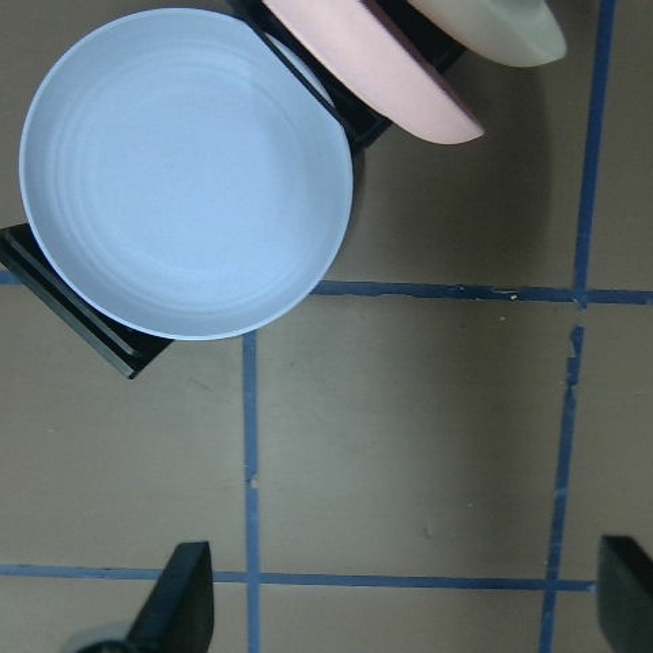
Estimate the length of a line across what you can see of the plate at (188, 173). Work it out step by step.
Physical span ≈ 20.3 cm
Opposite edges: (65, 55), (295, 303)
Apparent span = √((295 − 65)² + (303 − 55)²) = 338 px
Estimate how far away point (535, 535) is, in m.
0.500
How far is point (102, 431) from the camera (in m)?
0.481
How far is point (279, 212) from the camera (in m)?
0.426
